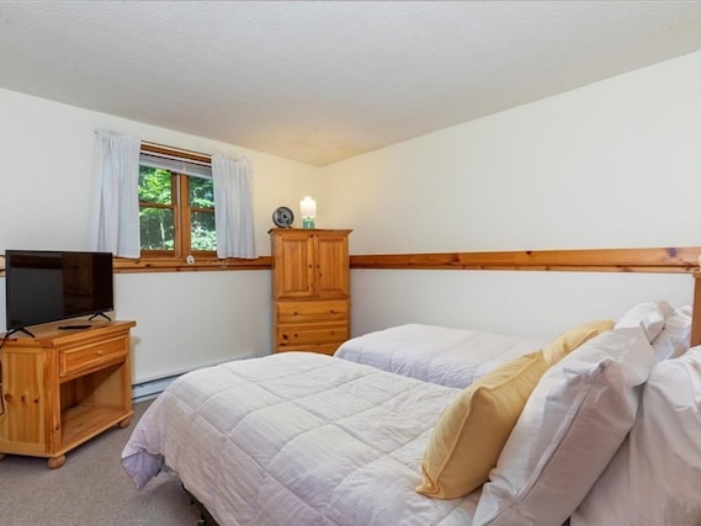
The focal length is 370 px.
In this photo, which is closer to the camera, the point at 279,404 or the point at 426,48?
the point at 279,404

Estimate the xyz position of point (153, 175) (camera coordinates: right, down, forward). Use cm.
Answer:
(-171, -76, 314)

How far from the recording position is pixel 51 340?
1976 mm

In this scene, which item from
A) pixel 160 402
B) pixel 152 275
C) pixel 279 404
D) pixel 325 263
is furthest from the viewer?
pixel 325 263

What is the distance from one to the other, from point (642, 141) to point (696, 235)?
655 mm

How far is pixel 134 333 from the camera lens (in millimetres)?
2967

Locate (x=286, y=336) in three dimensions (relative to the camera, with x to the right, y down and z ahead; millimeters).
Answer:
(-596, 685, 3380)

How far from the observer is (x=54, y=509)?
167cm

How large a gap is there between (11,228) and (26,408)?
1220mm

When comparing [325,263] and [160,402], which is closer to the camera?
[160,402]

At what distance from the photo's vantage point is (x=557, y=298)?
104 inches

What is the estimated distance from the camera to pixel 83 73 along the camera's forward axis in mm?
2207

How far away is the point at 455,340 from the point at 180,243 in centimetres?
248

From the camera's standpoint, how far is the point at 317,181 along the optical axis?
4.36 metres

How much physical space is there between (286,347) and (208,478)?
81.1 inches

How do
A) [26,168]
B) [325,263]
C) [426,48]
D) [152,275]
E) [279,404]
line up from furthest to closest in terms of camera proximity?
[325,263] → [152,275] → [26,168] → [426,48] → [279,404]

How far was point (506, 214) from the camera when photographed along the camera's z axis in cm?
293

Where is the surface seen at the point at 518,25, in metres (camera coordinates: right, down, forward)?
(0.83, -1.18, 1.83)

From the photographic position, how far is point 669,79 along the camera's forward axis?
2216mm

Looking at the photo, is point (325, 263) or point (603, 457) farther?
point (325, 263)

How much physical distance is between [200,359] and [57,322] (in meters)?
1.20

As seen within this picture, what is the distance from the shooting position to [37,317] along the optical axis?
6.96ft

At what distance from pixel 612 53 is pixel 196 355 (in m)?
3.76
